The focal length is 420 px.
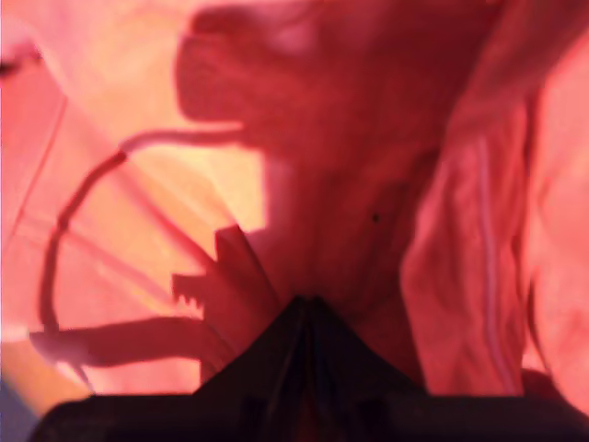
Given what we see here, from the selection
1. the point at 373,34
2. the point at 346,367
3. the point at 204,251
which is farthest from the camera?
the point at 204,251

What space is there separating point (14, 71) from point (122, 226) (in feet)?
0.215

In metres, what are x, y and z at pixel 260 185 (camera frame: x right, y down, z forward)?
(-0.012, -0.011, 0.124)

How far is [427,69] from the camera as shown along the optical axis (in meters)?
0.110

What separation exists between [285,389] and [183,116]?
0.276ft

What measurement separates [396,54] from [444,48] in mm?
12

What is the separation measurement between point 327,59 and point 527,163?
59mm

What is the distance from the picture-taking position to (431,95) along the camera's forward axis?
0.361 feet

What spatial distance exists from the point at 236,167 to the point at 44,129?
0.241 ft

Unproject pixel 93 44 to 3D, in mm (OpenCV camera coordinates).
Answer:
(-64, -55, 131)

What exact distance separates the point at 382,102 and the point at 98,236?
10.4 cm

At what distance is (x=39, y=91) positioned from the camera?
143 millimetres

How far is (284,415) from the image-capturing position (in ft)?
0.300

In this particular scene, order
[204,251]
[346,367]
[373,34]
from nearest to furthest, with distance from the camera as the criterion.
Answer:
[346,367]
[373,34]
[204,251]

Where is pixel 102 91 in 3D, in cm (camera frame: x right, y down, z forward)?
(-6.3, -4.2, 13.5)

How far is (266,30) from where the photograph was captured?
117mm

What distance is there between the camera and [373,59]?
0.371 ft

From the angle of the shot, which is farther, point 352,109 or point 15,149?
point 15,149

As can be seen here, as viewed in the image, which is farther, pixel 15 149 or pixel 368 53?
pixel 15 149

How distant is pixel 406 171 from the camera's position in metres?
0.114

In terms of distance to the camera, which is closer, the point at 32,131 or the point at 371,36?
the point at 371,36

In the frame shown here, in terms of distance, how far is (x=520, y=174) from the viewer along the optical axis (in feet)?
0.344

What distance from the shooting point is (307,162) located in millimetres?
121
